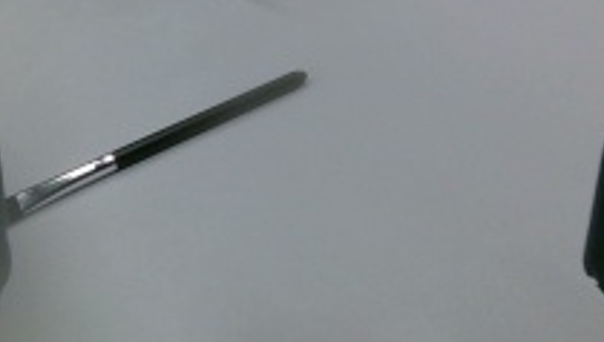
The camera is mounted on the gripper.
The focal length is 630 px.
shallower of the spot at 179,53 and the spot at 119,222: the spot at 119,222
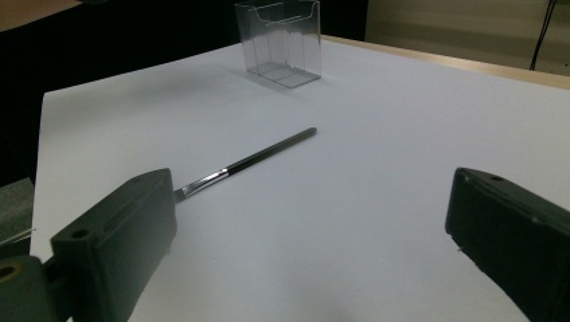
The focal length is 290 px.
shallower of the spot at 378,69 and the spot at 468,34: the spot at 378,69
